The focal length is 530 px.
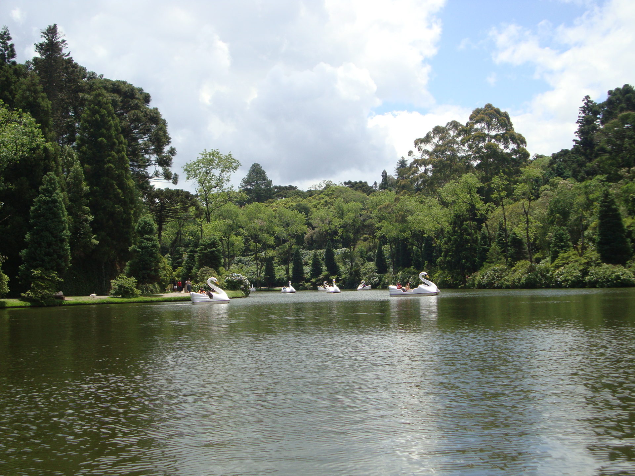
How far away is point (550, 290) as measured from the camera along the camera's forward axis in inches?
1692

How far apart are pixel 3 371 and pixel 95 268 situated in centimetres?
3868

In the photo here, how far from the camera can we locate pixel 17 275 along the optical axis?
39.8 meters

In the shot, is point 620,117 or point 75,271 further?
point 620,117

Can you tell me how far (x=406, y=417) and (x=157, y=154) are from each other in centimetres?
5617

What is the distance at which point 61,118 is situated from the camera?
53812 mm

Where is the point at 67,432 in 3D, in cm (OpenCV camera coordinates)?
(-327, 254, 698)

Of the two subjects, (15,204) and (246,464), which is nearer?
(246,464)

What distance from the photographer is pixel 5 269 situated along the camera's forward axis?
131 ft

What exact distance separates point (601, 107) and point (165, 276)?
59576 mm

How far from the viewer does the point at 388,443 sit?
6.27m

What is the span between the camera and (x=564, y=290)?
4238 centimetres

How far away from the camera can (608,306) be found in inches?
936

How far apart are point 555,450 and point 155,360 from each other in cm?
930

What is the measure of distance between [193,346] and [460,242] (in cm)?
5384

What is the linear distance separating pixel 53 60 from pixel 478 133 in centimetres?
5127

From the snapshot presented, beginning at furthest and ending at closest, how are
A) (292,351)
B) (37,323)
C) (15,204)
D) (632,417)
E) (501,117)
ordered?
1. (501,117)
2. (15,204)
3. (37,323)
4. (292,351)
5. (632,417)

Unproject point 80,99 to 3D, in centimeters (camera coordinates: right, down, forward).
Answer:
(-2341, -1367, 5284)

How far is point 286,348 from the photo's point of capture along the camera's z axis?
13859mm

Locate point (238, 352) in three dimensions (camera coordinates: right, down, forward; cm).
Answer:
(-199, 289, 1350)

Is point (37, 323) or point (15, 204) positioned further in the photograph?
point (15, 204)

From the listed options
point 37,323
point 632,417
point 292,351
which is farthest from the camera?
point 37,323

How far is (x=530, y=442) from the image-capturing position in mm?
6148
